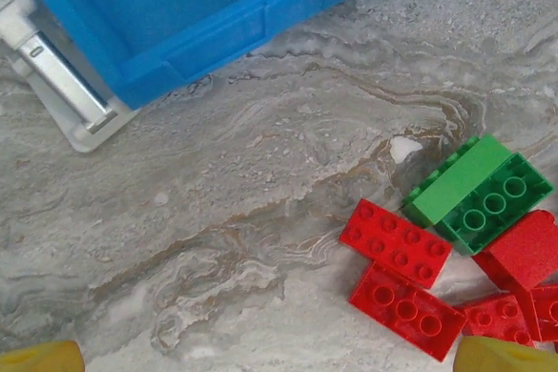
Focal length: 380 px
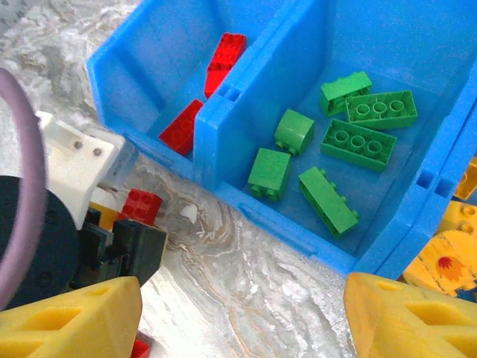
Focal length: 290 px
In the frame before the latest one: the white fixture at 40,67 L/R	left
